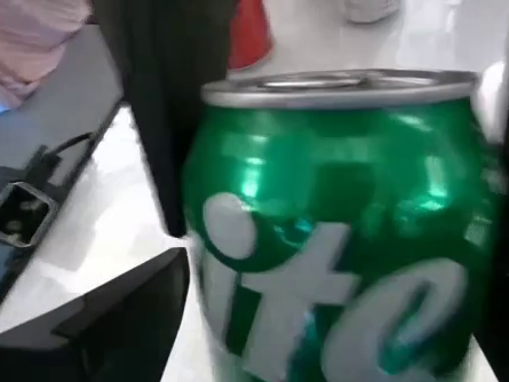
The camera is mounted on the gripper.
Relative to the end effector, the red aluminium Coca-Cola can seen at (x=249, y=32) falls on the left.
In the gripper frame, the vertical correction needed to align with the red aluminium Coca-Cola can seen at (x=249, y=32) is 8.6 cm up.
